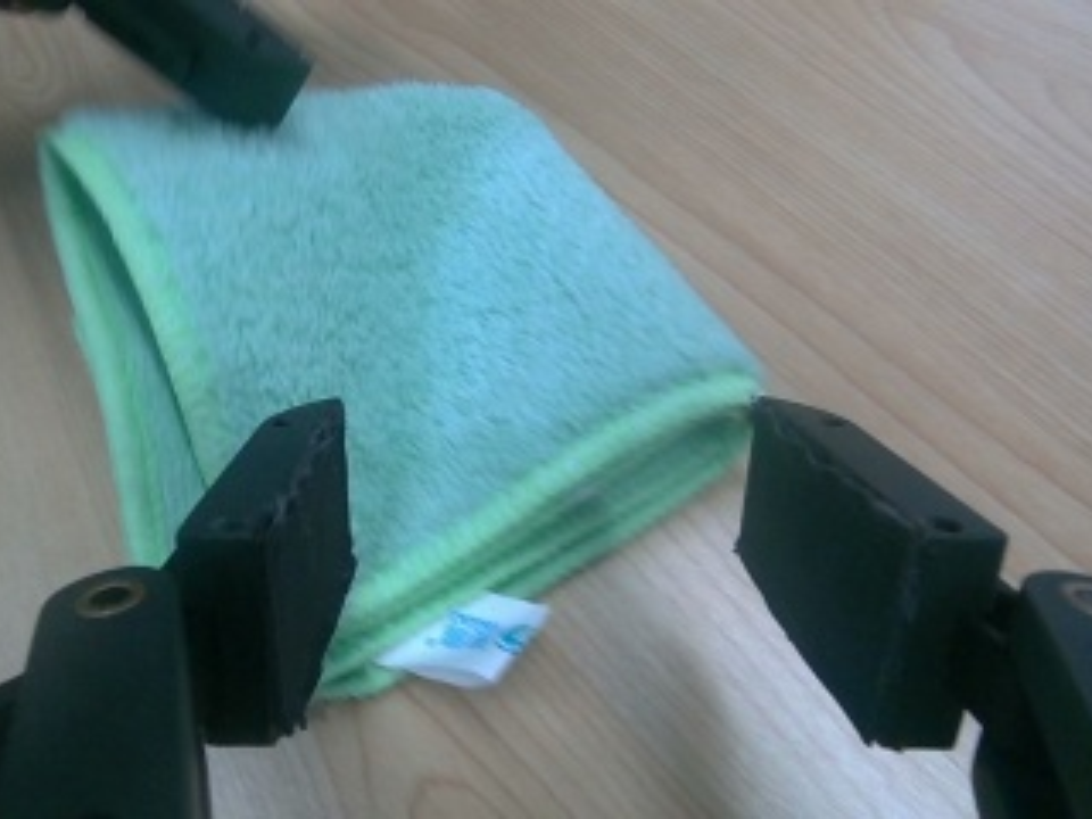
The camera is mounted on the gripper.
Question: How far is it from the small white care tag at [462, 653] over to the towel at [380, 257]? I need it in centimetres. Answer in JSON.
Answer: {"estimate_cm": 8.5}

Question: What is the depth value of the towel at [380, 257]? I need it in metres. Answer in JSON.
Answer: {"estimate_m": 0.162}

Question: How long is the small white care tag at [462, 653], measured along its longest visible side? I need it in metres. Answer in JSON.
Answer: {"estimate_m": 0.024}

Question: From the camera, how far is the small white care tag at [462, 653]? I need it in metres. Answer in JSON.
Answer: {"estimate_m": 0.121}

